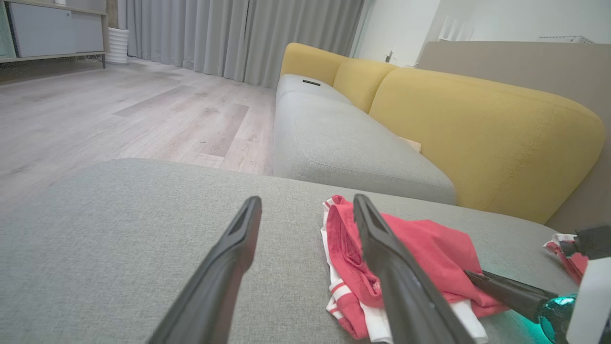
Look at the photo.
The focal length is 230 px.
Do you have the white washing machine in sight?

no

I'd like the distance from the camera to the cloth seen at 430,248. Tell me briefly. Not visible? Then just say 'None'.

Approximately 10.3 in.

